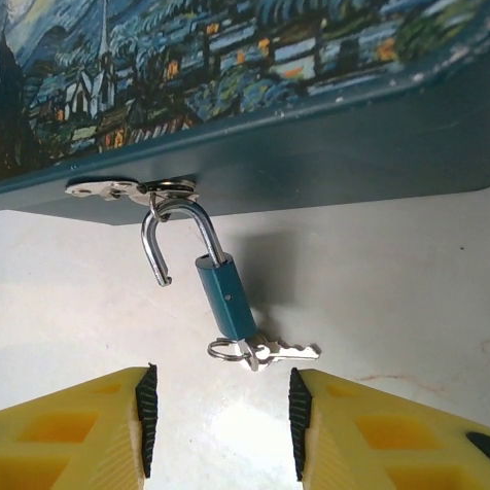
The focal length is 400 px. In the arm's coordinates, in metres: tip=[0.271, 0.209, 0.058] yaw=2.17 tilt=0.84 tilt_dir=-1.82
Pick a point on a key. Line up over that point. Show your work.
Key: pixel (280, 352)
Going straight down, the gripper lands at: (306, 362)
Offset right in the image ~ -0.010 m
Offset up in the image ~ 0.003 m
Image right, in the arm's axes = (cos(yaw), sin(yaw)) = (cos(2.17), sin(2.17)) = (-0.564, 0.826)
Image up, in the arm's axes = (-sin(yaw), cos(yaw)) = (-0.826, -0.564)
Move = offset right * image right + offset up * image up = -0.010 * (-0.564, 0.826) + 0.003 * (-0.826, -0.564) = (0.003, -0.010) m
Goal = tip + move = (0.271, 0.209) + (0.003, -0.010) = (0.274, 0.199) m
Distance to move = sqrt(0.003**2 + (-0.010)**2) = 0.010 m
Lined up to begin with (within 0.02 m)? 0.010 < 0.02, so yes
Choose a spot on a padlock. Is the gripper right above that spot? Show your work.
Padlock: pixel (225, 293)
Going straight down, the gripper lands at: (306, 362)
Offset right in the image ~ -0.013 m
Offset up in the image ~ 0.022 m
Image right, in the arm's axes = (cos(yaw), sin(yaw)) = (cos(2.17), sin(2.17)) = (-0.564, 0.826)
Image up, in the arm's axes = (-sin(yaw), cos(yaw)) = (-0.826, -0.564)
Move = offset right * image right + offset up * image up = -0.013 * (-0.564, 0.826) + 0.022 * (-0.826, -0.564) = (-0.011, -0.023) m
Goal = tip + move = (0.271, 0.209) + (-0.011, -0.023) = (0.260, 0.186) m
Distance to move = sqrt((-0.011)**2 + (-0.023)**2) = 0.025 m
Lined up (within 0.02 m)? 0.025 >= 0.02, so no
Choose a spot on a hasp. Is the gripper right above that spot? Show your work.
Hasp: pixel (130, 189)
Going straight down, the gripper lands at: (306, 362)
Offset right in the image ~ -0.018 m
Offset up in the image ~ 0.047 m
Image right, in the arm's axes = (cos(yaw), sin(yaw)) = (cos(2.17), sin(2.17)) = (-0.564, 0.826)
Image up, in the arm's axes = (-sin(yaw), cos(yaw)) = (-0.826, -0.564)
Move = offset right * image right + offset up * image up = -0.018 * (-0.564, 0.826) + 0.047 * (-0.826, -0.564) = (-0.029, -0.041) m
Goal = tip + move = (0.271, 0.209) + (-0.029, -0.041) = (0.242, 0.168) m
Distance to move = sqrt((-0.029)**2 + (-0.041)**2) = 0.050 m
Lined up (within 0.02 m)? 0.050 >= 0.02, so no
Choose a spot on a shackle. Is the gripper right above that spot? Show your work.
Shackle: pixel (179, 226)
Going straight down, the gripper lands at: (306, 362)
Offset right in the image ~ -0.057 m
Offset up in the image ~ 0.050 m
Image right, in the arm's axes = (cos(yaw), sin(yaw)) = (cos(2.17), sin(2.17)) = (-0.564, 0.826)
Image up, in the arm's axes = (-sin(yaw), cos(yaw)) = (-0.826, -0.564)
Move = offset right * image right + offset up * image up = -0.057 * (-0.564, 0.826) + 0.050 * (-0.826, -0.564) = (-0.009, -0.075) m
Goal = tip + move = (0.271, 0.209) + (-0.009, -0.075) = (0.262, 0.134) m
Distance to move = sqrt((-0.009)**2 + (-0.075)**2) = 0.076 m
Lined up (within 0.02 m)? 0.076 >= 0.02, so no
